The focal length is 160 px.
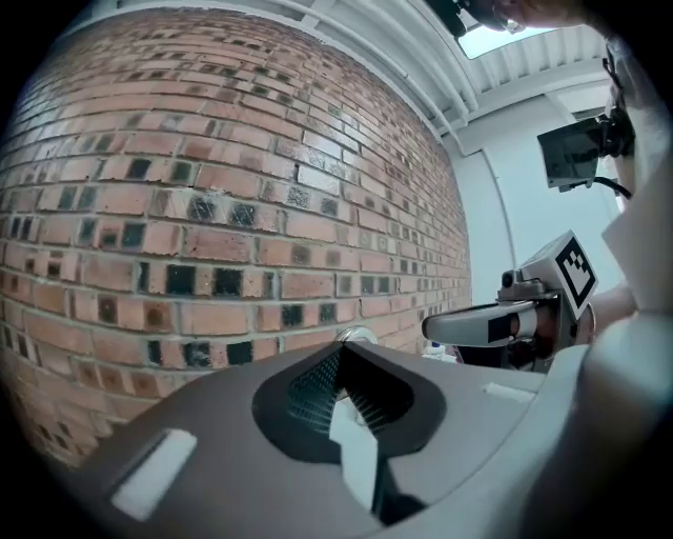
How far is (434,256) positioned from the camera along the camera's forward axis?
677 millimetres

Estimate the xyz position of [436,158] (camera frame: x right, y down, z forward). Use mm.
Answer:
(736, -818, 943)

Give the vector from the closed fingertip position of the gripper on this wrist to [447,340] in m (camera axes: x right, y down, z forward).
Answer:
(0.088, 0.012, 0.007)

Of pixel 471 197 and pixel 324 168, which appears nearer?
pixel 324 168

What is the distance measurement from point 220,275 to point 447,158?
75.24 inches

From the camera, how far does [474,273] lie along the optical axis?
1.115m

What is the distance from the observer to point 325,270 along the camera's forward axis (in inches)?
13.42

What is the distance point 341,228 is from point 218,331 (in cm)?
32.5

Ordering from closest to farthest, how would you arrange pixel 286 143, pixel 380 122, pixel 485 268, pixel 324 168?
pixel 286 143, pixel 324 168, pixel 380 122, pixel 485 268

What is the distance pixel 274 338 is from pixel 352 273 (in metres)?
0.224

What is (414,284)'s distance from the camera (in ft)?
1.807

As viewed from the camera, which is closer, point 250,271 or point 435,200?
point 250,271

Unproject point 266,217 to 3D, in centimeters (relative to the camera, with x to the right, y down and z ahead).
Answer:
(-13.4, -9.3, 27.4)

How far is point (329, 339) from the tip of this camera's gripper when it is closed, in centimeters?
24.9

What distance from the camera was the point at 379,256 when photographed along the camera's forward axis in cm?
44.4

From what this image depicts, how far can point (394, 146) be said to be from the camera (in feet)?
1.891

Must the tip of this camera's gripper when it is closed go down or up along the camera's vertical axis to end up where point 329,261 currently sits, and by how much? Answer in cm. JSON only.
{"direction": "up", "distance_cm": 6.6}

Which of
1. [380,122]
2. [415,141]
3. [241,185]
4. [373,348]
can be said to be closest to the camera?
[373,348]

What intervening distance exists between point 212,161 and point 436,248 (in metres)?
0.868

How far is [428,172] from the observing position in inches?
30.31

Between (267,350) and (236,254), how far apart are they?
0.180 meters

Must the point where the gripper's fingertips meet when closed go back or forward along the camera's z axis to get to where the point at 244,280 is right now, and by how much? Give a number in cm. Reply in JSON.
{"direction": "forward", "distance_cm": 13.7}

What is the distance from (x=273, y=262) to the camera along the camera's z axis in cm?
27.8

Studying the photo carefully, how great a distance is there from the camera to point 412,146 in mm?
698

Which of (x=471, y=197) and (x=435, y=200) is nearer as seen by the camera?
(x=435, y=200)

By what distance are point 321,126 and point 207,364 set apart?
0.604m

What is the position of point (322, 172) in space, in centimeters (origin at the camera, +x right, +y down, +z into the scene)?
(-4.0, -23.2, 35.2)
